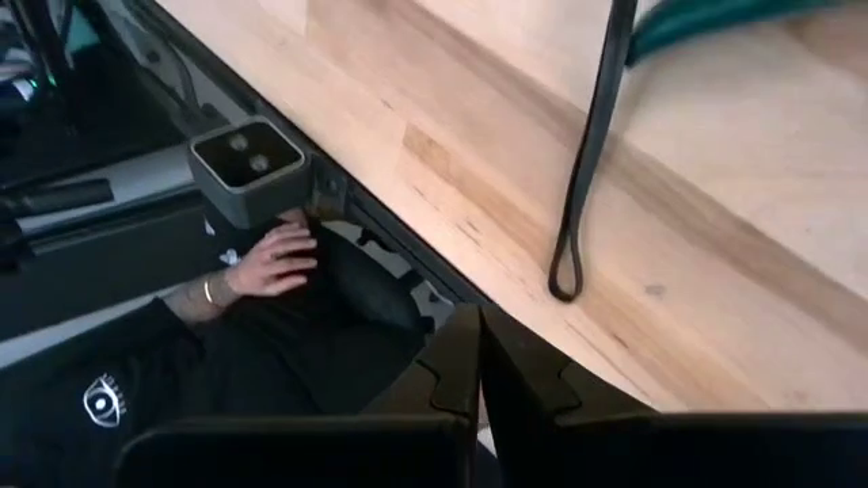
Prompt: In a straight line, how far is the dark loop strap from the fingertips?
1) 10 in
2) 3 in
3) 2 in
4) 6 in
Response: 2

